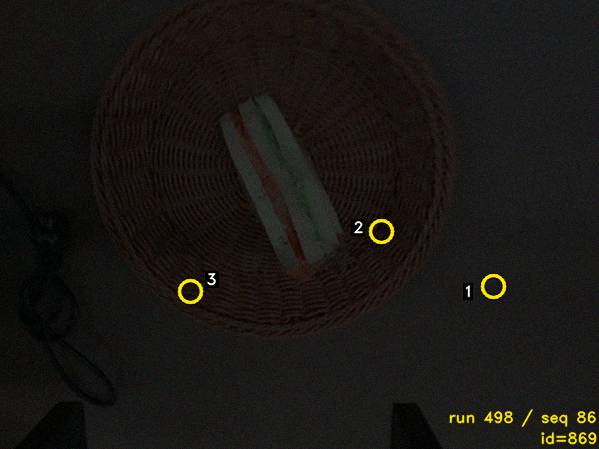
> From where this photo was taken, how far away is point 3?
18.4 inches
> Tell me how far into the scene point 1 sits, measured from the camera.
20.1 inches
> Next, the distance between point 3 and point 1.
11.5 inches
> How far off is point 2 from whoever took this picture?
18.7 inches
